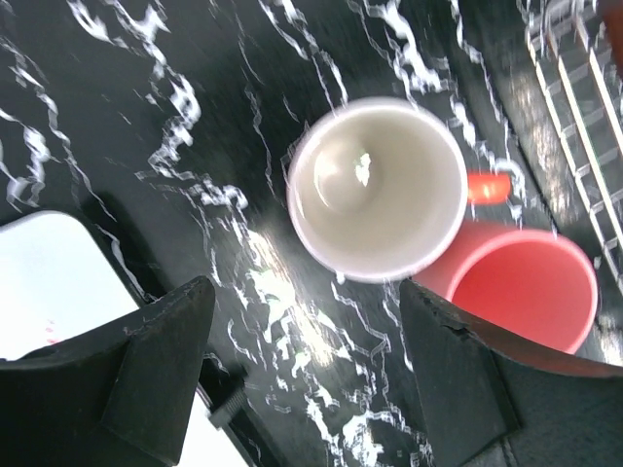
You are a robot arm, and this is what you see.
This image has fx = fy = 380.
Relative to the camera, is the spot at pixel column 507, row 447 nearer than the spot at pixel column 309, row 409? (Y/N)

Y.

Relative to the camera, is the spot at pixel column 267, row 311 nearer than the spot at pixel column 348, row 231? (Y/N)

N.

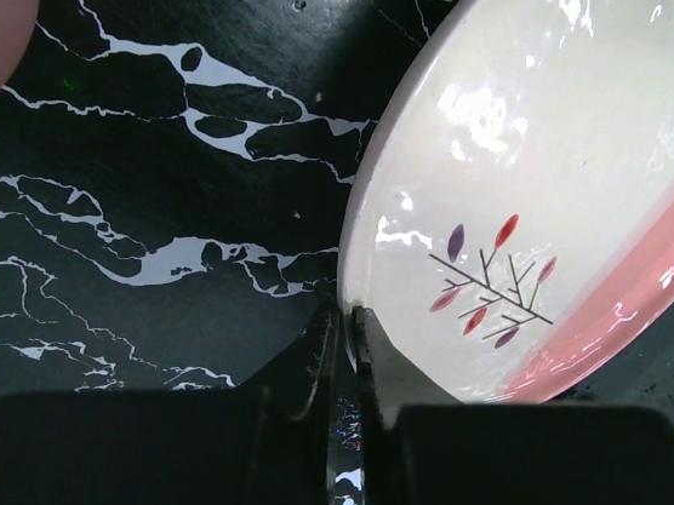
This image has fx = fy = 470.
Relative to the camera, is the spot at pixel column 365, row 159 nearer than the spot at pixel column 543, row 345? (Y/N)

Y.

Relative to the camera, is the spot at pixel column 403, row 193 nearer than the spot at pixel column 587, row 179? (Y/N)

Y.

